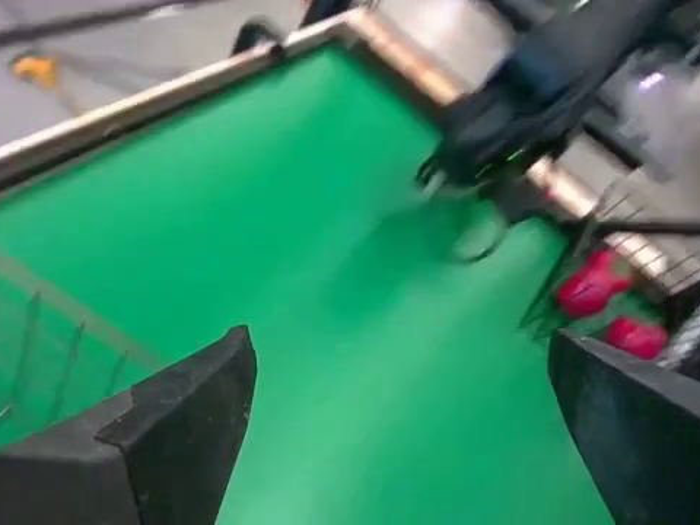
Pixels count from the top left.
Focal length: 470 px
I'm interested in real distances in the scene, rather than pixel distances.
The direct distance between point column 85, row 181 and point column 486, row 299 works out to 0.475 meters.
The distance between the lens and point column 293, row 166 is 0.597 meters.
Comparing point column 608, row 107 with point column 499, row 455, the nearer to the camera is point column 499, row 455.
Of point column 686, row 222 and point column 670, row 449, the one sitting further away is point column 686, row 222.
